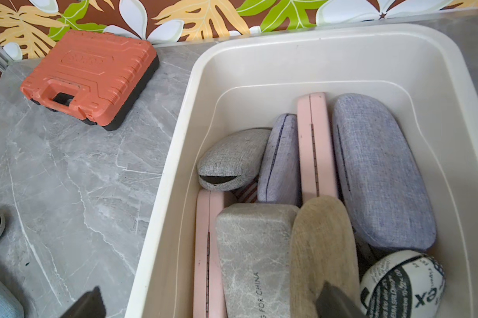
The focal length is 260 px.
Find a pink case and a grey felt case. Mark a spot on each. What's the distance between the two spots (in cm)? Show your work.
Pink case: pixel (314, 132), depth ~ 26.6 cm
Grey felt case: pixel (389, 210), depth ~ 20.1 cm
Gap across the image ~ 6.8 cm
Depth gap = 26.6 - 20.1 = 6.5 cm
Total distance = sqrt(gap across the image**2 + depth gap**2) = sqrt(6.8**2 + 6.5**2) = 9.4 cm
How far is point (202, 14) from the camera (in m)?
0.562
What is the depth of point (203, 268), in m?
0.239
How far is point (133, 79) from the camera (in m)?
0.508
